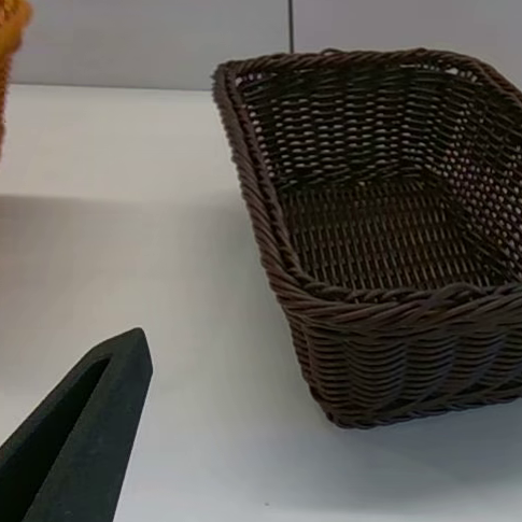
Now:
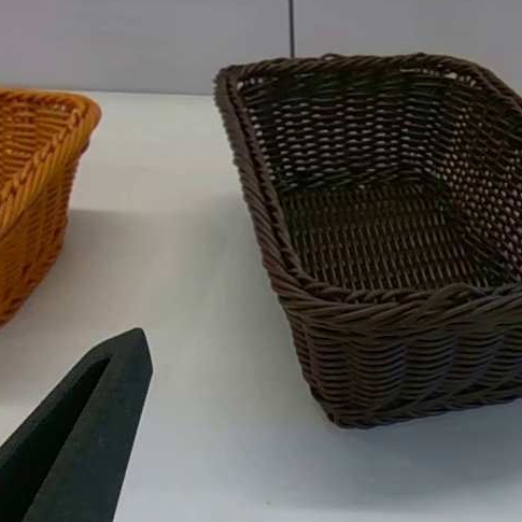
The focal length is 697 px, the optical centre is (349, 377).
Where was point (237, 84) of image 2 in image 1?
[235, 80]
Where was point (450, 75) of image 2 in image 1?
[451, 71]
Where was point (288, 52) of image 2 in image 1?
[288, 48]
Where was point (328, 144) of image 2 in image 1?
[328, 140]
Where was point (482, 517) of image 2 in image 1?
[483, 518]
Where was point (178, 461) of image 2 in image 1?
[175, 461]
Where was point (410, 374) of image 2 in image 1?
[410, 373]
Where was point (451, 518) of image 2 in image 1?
[451, 519]
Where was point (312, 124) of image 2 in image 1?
[311, 120]
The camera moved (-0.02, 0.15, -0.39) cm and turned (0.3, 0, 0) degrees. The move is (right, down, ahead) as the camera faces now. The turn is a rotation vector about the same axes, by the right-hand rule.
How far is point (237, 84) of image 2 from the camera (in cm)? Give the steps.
Match in image 1: (235, 80)
Lens distortion: small
With the camera's turn undone = (235, 80) rotated by (-0.3, 0, 0) degrees = (235, 84)
Shift in x = 235 - 237 = -2 px, too small to triangulate
Depth: about 43.4 cm
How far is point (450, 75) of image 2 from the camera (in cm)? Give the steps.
Match in image 1: (451, 71)
Lens distortion: small
With the camera's turn undone = (451, 71) rotated by (-0.3, 0, 0) degrees = (451, 75)
Shift in x = 451 - 450 = 1 px, too small to triangulate
Depth: about 46.9 cm
